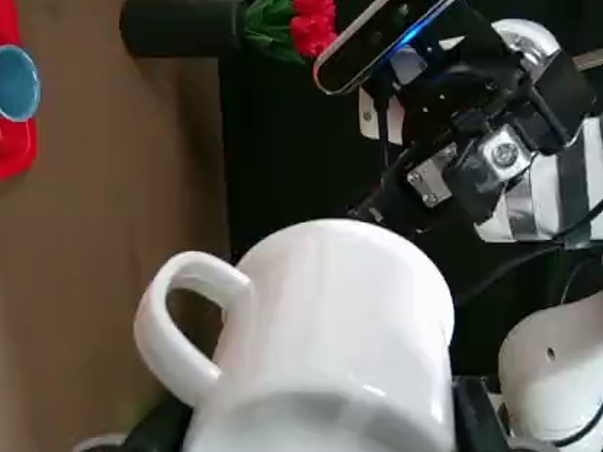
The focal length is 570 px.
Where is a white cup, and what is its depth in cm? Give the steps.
Location: (320, 441)
Edges: (170, 389), (449, 385)
Size in the image = sqrt((449 - 170)**2 + (389 - 385)**2) = 279 px
Actual size ~ 6.7 cm
Depth = focal length * actual size / size in the image = 570 * 6.7 / 279 = 13.7 cm
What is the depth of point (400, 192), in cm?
33.7
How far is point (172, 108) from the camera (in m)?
1.08
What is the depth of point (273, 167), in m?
1.35
